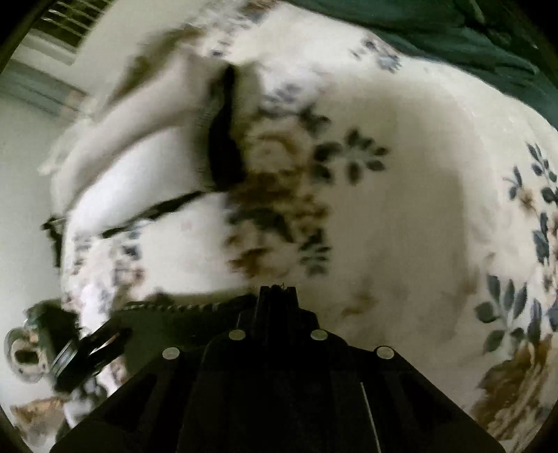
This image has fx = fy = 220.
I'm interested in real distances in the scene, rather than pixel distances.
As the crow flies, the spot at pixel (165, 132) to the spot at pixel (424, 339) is 0.264 metres.
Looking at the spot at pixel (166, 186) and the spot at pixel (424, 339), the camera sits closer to the spot at pixel (424, 339).
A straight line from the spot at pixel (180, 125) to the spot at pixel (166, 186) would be 0.055 metres long.
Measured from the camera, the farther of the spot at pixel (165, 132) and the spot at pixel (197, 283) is the spot at pixel (197, 283).
